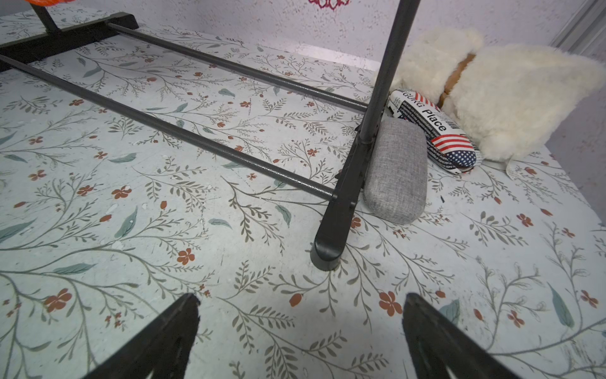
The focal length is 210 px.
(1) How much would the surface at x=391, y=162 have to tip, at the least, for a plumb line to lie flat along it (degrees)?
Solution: 82
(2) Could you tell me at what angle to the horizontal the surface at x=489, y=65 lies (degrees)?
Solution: 37
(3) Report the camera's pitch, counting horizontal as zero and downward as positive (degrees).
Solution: 50
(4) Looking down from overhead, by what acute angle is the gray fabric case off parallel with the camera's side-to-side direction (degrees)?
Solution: 68
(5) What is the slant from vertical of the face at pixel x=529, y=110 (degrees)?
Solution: 31
